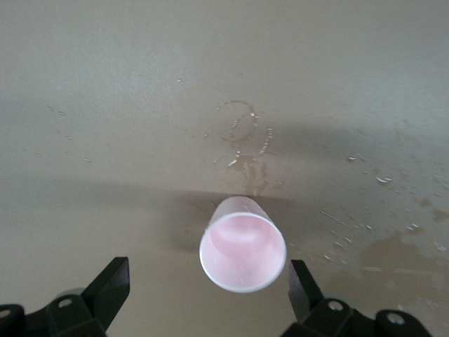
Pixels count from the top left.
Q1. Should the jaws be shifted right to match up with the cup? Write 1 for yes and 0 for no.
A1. 1

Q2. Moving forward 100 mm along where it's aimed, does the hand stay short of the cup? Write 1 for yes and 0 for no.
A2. 1

